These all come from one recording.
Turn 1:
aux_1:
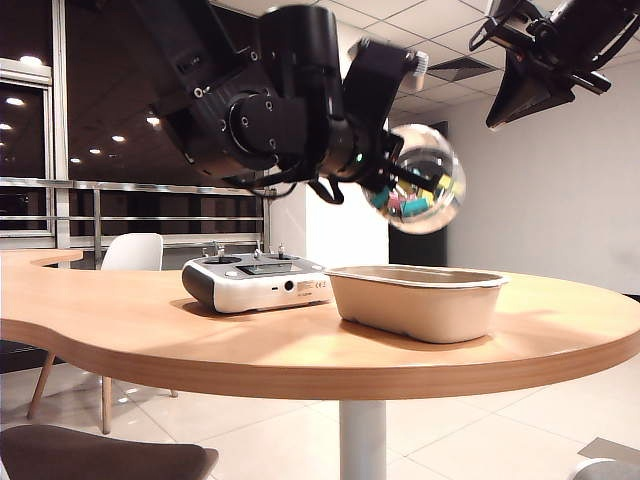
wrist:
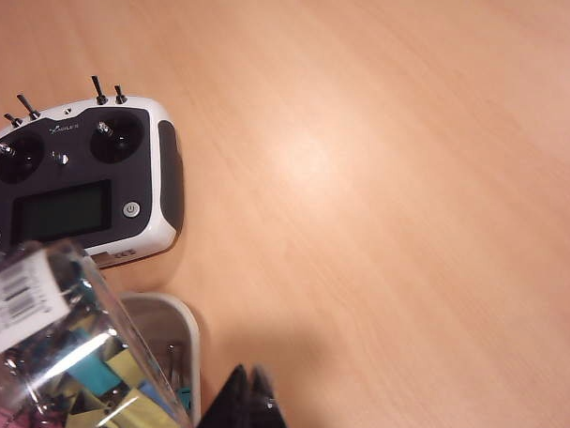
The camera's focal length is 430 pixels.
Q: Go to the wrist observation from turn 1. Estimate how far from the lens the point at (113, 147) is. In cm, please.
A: The camera depth at the point at (113, 147) is 35.7 cm.
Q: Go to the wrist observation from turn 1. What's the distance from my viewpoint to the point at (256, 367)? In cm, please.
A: The estimated depth of the point at (256, 367) from the camera is 29.5 cm.
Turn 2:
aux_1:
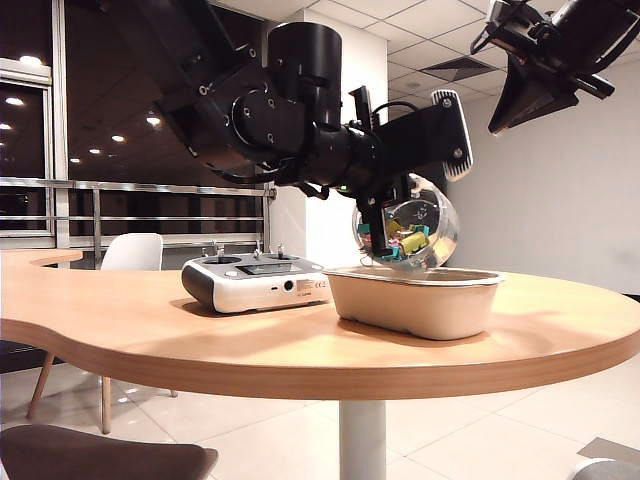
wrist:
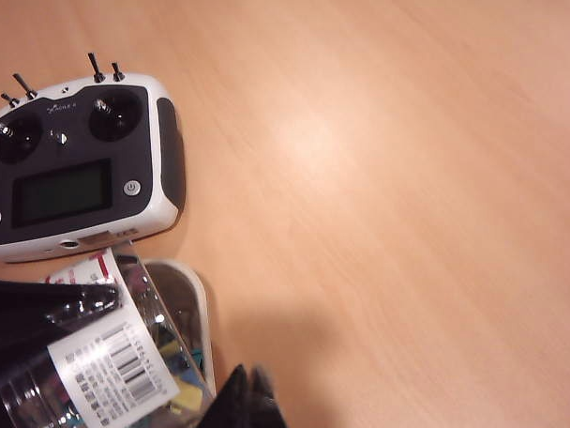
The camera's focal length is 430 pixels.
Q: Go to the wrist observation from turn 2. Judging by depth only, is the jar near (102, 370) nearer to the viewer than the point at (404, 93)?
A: Yes
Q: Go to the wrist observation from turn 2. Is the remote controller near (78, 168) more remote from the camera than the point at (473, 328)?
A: Yes
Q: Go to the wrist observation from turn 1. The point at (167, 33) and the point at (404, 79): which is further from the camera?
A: As for the point at (167, 33) and the point at (404, 79), the farther away is the point at (167, 33).
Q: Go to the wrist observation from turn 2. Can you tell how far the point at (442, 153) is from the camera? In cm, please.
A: The range from the camera to the point at (442, 153) is 34.5 cm.
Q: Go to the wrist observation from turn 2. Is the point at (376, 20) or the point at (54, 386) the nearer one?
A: Of the point at (376, 20) and the point at (54, 386), the lower depth value goes to the point at (54, 386).
